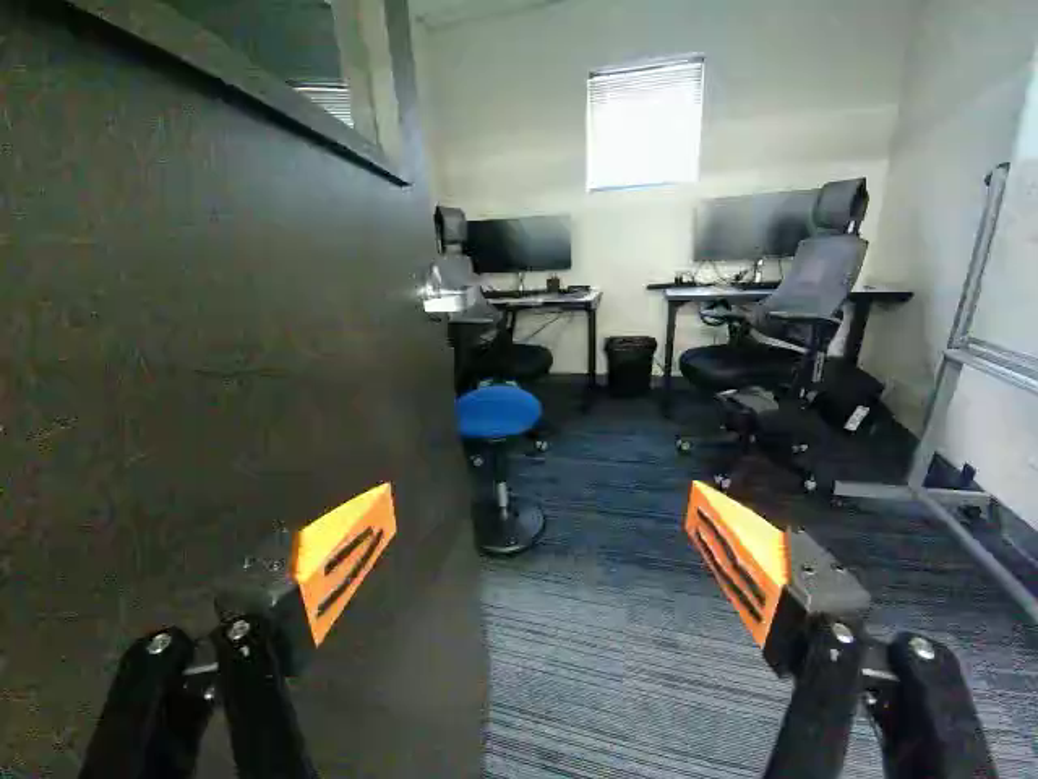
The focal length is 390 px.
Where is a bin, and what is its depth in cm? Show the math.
Location: (630, 364)
Edge pixels: (607, 366), (651, 366)
Apparent span = 651 - 607 = 44 px
Actual span ~ 31.1 cm
Distance = focal length * actual span / apparent span = 390 * 31.1 / 44 = 275.7 cm
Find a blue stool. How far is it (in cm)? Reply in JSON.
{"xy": [498, 413], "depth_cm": 129.5}
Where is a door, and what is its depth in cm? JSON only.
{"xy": [211, 325], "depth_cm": 21.2}
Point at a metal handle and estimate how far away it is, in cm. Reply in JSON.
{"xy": [441, 301], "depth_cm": 59.8}
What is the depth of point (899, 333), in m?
2.09
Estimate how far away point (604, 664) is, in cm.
103.7
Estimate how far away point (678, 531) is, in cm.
149.3
